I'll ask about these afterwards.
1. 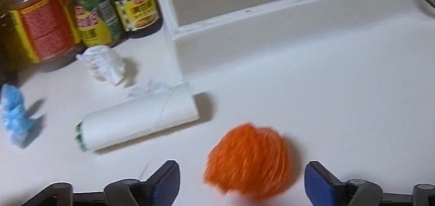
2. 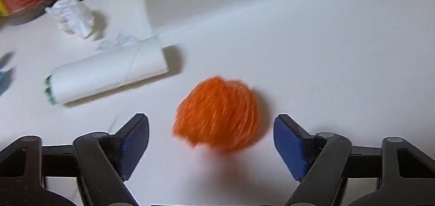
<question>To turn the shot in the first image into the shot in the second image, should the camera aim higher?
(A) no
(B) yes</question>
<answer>(A) no</answer>
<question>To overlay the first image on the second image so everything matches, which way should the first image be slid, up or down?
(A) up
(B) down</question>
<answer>(A) up</answer>
